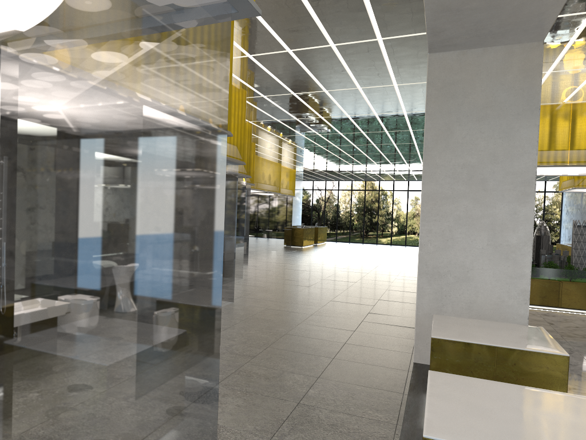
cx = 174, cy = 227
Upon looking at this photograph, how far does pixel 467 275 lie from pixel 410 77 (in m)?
5.70

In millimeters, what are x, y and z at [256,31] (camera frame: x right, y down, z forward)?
(1543, -3641, 9074)

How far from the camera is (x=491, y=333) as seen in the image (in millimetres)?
5986

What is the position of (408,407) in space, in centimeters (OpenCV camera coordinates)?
(313, 241, 655)

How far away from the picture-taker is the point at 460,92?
8.18 meters

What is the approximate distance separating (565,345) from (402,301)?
478 centimetres

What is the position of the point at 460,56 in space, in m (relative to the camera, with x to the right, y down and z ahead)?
(4.81, -2.86, 8.18)

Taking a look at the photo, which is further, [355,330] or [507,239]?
[355,330]

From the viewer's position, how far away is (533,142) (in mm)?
7720

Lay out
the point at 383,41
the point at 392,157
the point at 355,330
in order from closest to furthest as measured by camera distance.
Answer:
1. the point at 383,41
2. the point at 355,330
3. the point at 392,157

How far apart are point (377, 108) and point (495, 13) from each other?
8.76 meters

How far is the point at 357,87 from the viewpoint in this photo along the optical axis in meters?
12.8

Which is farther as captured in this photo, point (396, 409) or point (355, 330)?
point (355, 330)

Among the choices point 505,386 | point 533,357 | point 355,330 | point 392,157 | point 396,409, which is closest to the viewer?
point 505,386

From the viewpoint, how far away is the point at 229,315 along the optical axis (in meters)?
11.9

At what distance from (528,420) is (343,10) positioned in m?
6.75

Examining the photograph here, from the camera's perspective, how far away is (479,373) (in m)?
5.50

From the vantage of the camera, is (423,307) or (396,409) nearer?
(396,409)

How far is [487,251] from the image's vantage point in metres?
8.04

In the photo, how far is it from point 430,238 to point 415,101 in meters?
7.32

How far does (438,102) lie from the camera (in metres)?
8.34

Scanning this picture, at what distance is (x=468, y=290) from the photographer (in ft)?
26.8

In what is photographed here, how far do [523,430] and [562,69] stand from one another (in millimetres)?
10878
